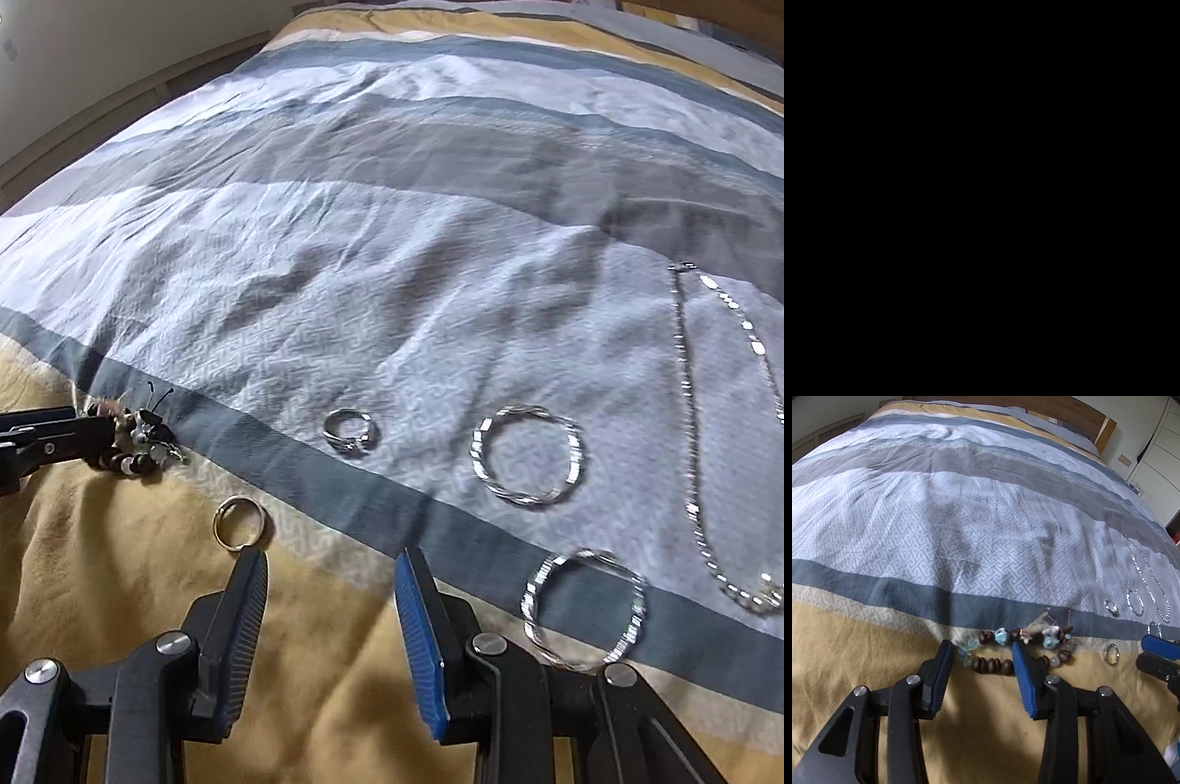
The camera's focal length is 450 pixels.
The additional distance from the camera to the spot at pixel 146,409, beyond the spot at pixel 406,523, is 4.0 centimetres.
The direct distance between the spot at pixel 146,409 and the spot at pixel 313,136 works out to 32.4 centimetres.
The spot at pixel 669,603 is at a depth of 11.0 centimetres.
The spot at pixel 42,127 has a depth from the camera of 92.7 centimetres.
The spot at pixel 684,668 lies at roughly 9.5 centimetres from the camera.
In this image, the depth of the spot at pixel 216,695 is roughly 5.9 centimetres.
